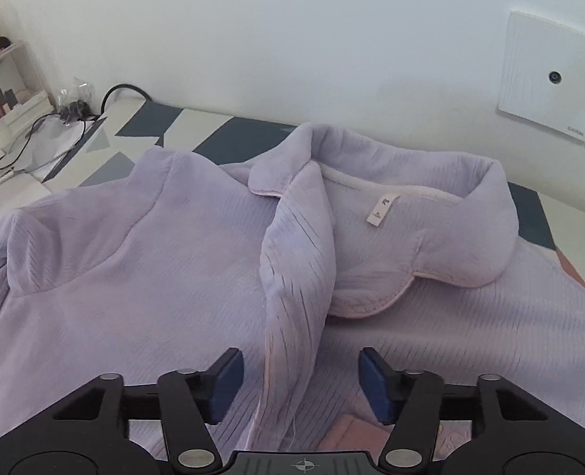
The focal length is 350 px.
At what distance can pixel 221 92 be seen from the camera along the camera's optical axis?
1.401ft

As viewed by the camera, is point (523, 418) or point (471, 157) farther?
point (471, 157)

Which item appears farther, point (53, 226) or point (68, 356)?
point (53, 226)

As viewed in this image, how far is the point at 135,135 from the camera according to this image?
462 millimetres

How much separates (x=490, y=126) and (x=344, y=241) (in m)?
0.17

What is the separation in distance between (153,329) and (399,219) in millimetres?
188

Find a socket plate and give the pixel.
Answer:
[553, 84]

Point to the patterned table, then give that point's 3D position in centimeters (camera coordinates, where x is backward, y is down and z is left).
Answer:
(204,131), at (-41.8, -13.5, 11.0)

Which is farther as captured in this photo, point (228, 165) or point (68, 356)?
point (228, 165)

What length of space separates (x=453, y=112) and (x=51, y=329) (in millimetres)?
389

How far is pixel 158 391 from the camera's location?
0.258ft

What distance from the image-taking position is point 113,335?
210 mm

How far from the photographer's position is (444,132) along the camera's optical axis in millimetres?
301

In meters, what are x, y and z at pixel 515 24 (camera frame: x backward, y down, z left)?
(-0.194, -0.171, -0.169)

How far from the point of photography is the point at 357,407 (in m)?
0.17

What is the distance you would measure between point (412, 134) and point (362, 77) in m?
0.07

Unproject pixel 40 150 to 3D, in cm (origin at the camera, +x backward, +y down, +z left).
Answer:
(-54.1, -18.1, 48.8)

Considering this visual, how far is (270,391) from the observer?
4.90 inches

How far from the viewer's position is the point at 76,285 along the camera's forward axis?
0.25 m
